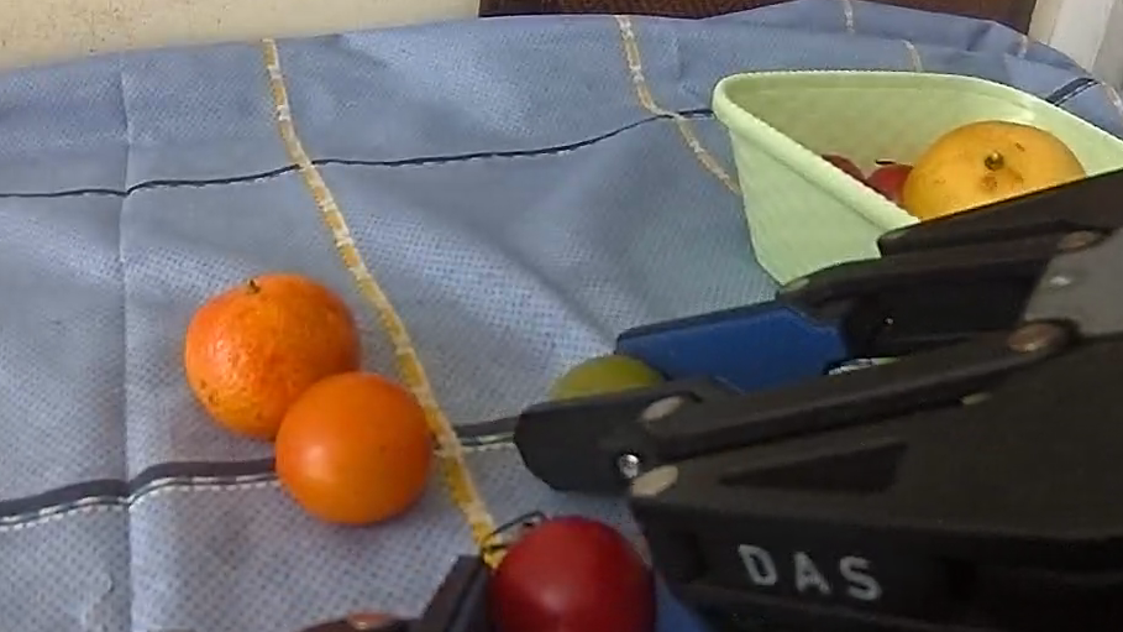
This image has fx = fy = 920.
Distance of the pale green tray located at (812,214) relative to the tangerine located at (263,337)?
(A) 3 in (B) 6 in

B

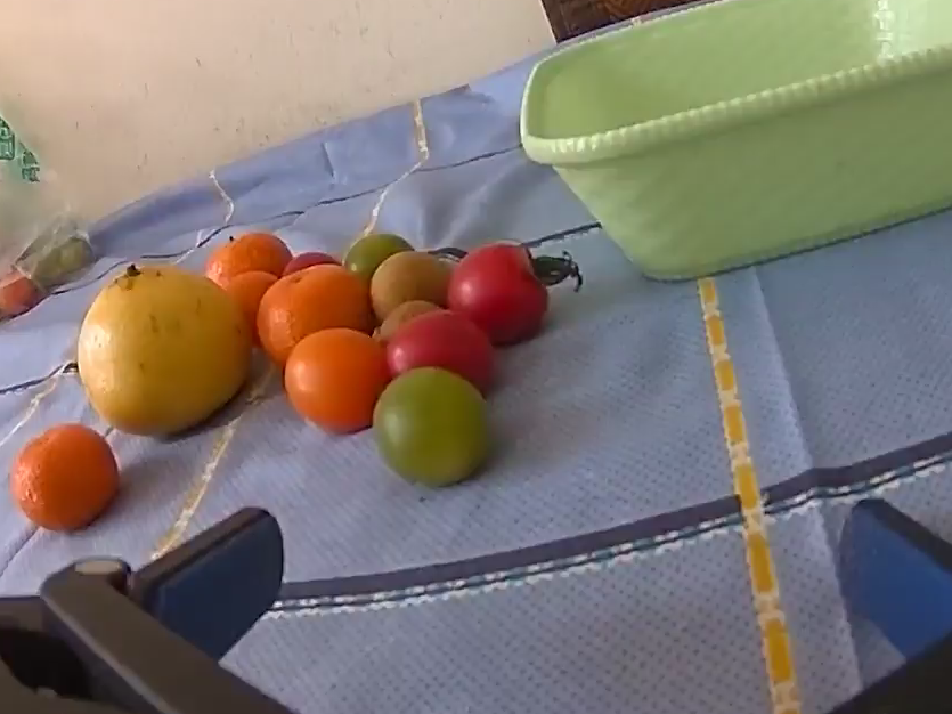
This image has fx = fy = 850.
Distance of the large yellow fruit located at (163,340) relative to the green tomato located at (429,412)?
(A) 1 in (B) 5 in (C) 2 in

B

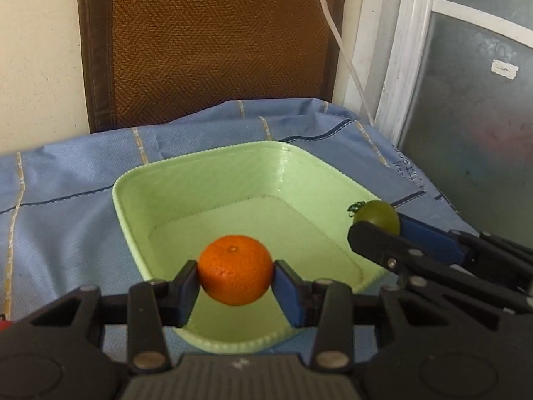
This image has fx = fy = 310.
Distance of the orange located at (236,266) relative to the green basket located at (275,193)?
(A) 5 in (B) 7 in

B

